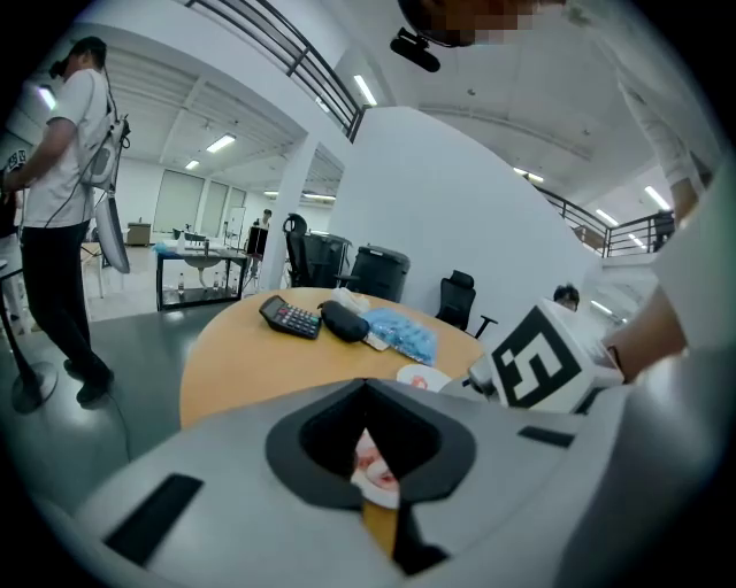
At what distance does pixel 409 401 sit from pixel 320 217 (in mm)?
4839

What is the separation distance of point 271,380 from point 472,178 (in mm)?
2817

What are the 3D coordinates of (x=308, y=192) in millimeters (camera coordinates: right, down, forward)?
(-1549, -2732, 4130)

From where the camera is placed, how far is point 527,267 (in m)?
1.745

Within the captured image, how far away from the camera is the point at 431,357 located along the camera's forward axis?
420 millimetres

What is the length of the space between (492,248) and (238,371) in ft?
8.381

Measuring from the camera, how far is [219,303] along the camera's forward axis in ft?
5.390

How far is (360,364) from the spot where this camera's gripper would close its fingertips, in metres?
0.257

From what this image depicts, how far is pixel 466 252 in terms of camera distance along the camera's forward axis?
6.601ft

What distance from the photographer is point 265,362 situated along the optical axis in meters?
0.265

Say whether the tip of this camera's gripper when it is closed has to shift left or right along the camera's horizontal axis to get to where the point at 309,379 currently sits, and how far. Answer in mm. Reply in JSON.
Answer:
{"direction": "left", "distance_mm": 103}

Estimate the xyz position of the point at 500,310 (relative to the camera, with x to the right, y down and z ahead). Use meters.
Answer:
(1.728, 0.214, 1.908)

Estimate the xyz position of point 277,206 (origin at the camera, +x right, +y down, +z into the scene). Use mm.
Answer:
(-1162, -1154, 1983)

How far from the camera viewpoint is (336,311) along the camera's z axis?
1.444 ft

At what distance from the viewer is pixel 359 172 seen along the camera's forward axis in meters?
2.447

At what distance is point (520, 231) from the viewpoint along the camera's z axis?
68.23 inches

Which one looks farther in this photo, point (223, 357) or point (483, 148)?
point (483, 148)

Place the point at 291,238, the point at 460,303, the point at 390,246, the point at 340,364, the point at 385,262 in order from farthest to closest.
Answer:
the point at 390,246 → the point at 460,303 → the point at 385,262 → the point at 291,238 → the point at 340,364

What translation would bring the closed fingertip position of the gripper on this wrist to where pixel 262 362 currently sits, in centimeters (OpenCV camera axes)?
(-18.8, 6.5, 15.3)

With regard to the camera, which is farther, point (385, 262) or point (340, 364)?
point (385, 262)

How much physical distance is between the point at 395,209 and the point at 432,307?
1453mm

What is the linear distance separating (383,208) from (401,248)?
66.1 centimetres

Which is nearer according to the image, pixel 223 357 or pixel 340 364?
pixel 223 357

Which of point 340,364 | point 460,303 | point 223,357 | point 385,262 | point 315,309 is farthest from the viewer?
point 460,303

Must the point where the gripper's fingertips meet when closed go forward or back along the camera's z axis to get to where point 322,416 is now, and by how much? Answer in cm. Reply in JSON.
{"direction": "back", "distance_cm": 4.4}

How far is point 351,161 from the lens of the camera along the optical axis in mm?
2491

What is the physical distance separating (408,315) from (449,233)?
179.9 centimetres
